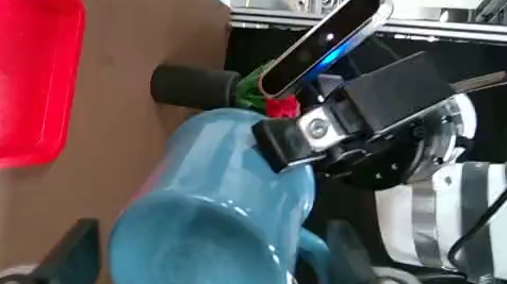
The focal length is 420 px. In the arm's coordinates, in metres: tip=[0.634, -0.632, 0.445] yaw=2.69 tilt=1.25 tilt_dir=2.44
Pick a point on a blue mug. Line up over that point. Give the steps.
Blue mug: at (203, 238)
Going straight down, the gripper lands: left of the image
Offset right in the image ≈ 0.010 m
Offset up in the image ≈ -0.015 m
Image right, in the arm's axes = (cos(yaw), sin(yaw)) = (cos(2.69), sin(2.69)) = (-0.900, 0.436)
Image up, in the arm's axes = (-sin(yaw), cos(yaw)) = (-0.436, -0.900)
Move = offset right × image right + offset up × image up = 0.010 × (-0.900, 0.436) + (-0.015) × (-0.436, -0.900) = (-0.002, 0.018) m
Goal = tip + move = (0.634, -0.632) + (-0.002, 0.018) = (0.632, -0.614) m
Length of the move = √((-0.002)² + 0.018²) = 0.018 m
Lined up already (within 0.02 m)? 0.018 < 0.02, so yes
